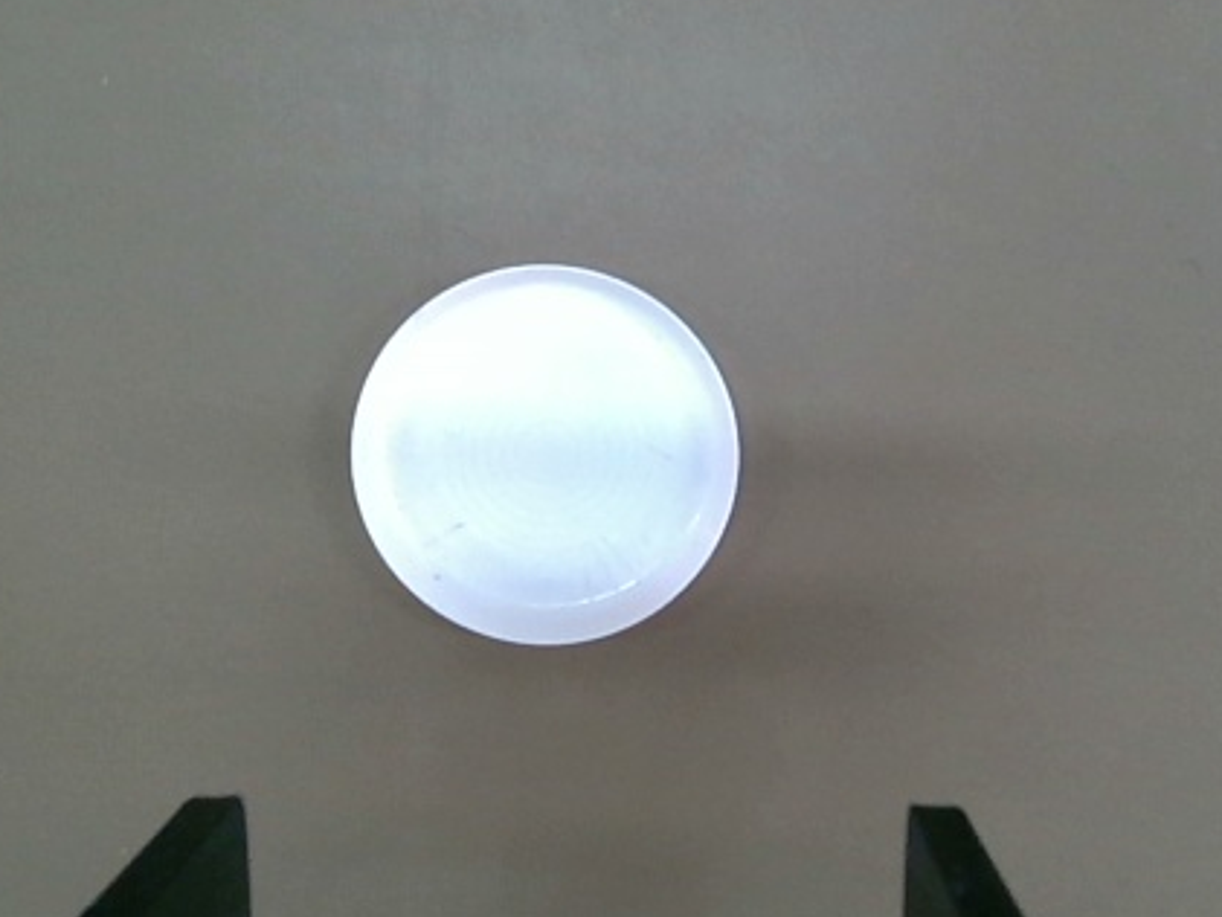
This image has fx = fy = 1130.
### Looking at the picture, what's the actual width of the white plate?
(A) 29.2 inches
(B) 14.6 inches
(C) 7.3 inches
(C) 7.3 inches

